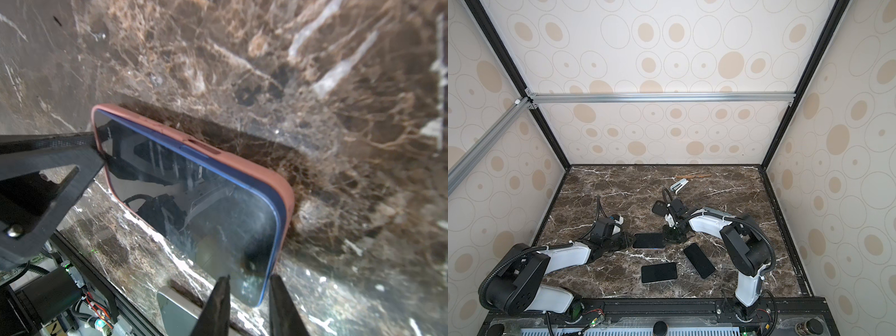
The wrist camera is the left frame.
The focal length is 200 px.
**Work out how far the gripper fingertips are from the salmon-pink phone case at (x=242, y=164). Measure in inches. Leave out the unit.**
2.2

